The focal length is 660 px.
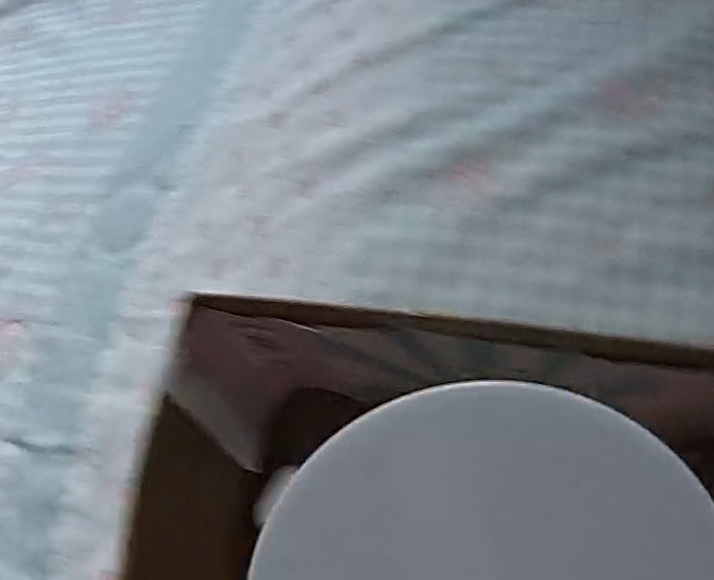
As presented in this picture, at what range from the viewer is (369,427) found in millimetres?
84

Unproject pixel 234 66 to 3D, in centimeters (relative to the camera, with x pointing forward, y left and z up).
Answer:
(52.8, 10.8, 18.8)

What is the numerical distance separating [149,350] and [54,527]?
13.8 centimetres

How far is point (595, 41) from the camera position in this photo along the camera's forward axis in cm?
43.0

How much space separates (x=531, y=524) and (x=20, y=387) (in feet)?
1.552

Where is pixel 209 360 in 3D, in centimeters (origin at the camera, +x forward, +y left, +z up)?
(31.2, 7.2, -3.2)

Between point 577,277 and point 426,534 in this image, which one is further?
point 577,277

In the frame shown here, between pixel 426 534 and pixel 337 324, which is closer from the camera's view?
pixel 426 534

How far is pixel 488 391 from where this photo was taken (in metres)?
0.082

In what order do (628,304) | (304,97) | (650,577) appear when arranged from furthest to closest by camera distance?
1. (304,97)
2. (628,304)
3. (650,577)

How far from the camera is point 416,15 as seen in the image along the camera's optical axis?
49.3cm

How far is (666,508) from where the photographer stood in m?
0.071

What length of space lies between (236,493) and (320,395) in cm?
7.1

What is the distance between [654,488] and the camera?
0.236 ft

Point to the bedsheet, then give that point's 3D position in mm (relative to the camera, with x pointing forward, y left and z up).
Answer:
(495,98), at (429, -89, 132)

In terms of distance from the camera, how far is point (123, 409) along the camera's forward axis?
0.414 meters

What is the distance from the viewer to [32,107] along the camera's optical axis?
61.0cm

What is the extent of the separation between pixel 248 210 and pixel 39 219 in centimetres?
21.8
